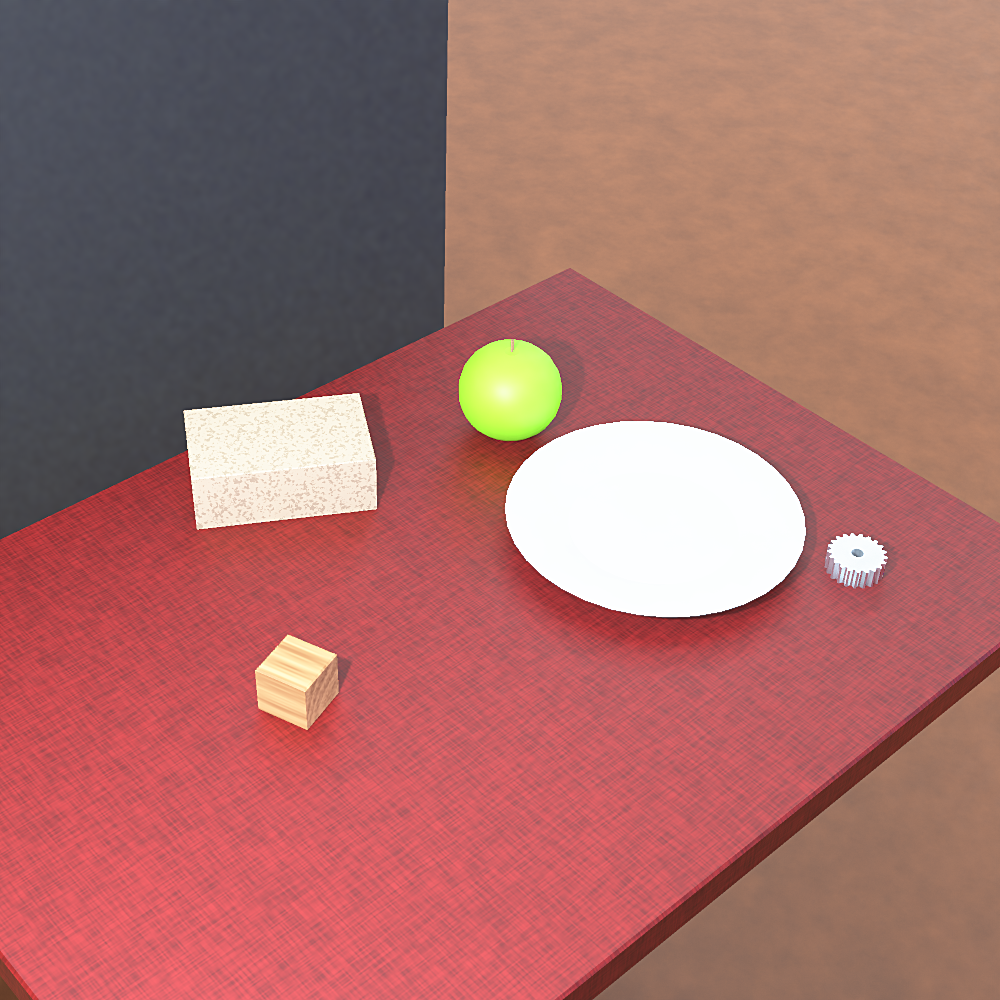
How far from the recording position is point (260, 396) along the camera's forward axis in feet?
5.01

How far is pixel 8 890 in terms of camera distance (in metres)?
0.93

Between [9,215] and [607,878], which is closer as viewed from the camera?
[607,878]

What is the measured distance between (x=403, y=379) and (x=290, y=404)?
135 millimetres

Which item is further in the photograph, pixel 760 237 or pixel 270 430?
pixel 760 237

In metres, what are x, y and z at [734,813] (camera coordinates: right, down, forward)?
(0.141, 0.189, 0.988)

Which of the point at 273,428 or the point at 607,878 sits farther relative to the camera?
the point at 273,428

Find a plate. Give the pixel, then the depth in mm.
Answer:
(655, 519), 1187 mm

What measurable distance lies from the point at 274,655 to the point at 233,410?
0.800 feet

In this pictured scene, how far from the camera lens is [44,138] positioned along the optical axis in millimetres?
1228

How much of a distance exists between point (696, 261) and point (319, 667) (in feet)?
5.97

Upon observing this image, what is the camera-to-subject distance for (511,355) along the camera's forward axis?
48.02 inches

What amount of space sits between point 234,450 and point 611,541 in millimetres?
275

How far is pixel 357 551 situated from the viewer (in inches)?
45.53

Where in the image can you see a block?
(297, 681)

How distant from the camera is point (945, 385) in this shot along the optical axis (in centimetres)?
246.9

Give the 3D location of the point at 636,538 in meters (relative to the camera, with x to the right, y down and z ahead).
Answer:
(0.097, 0.027, 1.171)

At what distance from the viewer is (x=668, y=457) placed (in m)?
1.24

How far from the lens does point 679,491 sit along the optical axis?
3.978 ft
